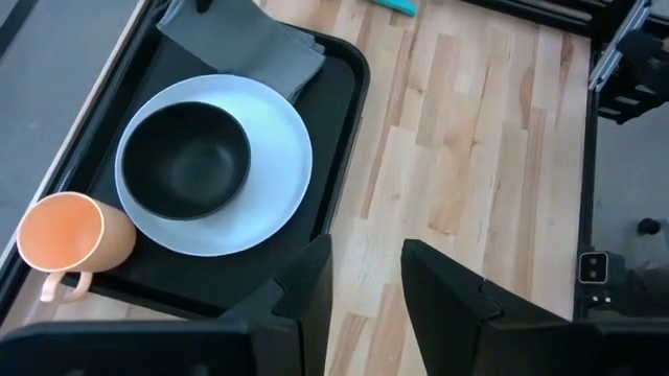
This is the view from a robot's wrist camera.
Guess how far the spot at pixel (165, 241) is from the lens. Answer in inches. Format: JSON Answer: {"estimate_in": 16.9}
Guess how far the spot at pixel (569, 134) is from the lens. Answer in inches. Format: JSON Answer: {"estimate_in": 21.8}
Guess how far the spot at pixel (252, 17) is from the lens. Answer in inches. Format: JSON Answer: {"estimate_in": 20.2}
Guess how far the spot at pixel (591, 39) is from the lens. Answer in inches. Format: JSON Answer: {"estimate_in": 23.9}
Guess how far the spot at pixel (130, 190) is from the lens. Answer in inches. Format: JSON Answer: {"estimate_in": 15.3}
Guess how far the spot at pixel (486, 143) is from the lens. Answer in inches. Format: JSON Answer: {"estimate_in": 21.1}
